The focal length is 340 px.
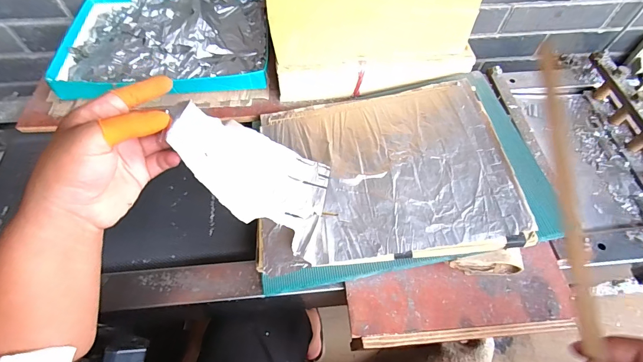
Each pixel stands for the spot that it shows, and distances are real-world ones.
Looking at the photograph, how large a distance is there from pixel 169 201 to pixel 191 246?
0.068m

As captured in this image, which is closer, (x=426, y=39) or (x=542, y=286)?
(x=542, y=286)

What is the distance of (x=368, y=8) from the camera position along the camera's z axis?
16.14 inches

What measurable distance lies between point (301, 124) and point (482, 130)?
216 millimetres

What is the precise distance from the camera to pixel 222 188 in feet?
1.033

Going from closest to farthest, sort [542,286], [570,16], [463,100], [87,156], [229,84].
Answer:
[87,156]
[542,286]
[463,100]
[229,84]
[570,16]

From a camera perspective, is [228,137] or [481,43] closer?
[228,137]

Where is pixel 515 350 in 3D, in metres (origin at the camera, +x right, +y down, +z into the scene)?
(0.511, 0.446, 0.900)

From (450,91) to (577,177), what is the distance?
0.714 feet

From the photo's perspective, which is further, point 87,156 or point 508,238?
point 508,238

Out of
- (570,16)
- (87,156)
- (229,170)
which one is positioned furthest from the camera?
(570,16)

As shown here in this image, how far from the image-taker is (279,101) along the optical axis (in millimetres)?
493

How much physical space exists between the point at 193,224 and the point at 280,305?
159 millimetres

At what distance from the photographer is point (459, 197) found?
35.5cm

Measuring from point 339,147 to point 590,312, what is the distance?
273mm

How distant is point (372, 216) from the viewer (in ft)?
1.177

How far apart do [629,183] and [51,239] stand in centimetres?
63.5

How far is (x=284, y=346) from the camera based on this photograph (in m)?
0.459

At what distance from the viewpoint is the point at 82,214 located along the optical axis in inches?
9.83

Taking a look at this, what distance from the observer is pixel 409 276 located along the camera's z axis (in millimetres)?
367

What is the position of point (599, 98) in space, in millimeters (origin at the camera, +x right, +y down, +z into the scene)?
(430, -128, 529)

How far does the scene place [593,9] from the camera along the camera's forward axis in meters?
0.699

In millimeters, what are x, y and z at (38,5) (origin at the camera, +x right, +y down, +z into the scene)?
(-484, -301, 586)
